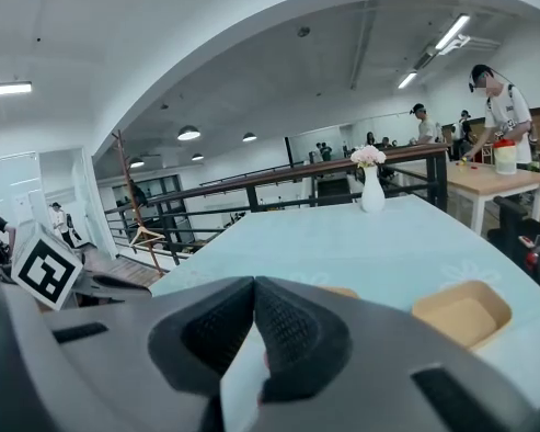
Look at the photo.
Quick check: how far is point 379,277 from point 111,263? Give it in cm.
372.6 centimetres

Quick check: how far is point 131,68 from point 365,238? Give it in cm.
275.1 centimetres

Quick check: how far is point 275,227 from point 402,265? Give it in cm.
52.7 centimetres

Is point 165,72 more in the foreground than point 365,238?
no

